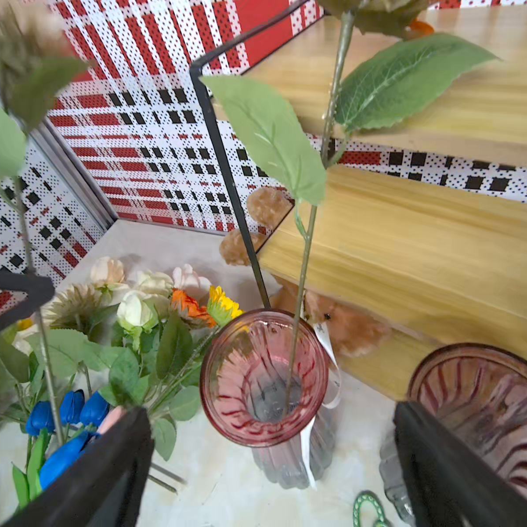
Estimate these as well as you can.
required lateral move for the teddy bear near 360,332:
right
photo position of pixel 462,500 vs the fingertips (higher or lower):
lower
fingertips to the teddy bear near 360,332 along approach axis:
22.3 centimetres
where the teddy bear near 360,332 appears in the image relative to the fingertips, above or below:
above
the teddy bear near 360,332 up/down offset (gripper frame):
14.6 centimetres down
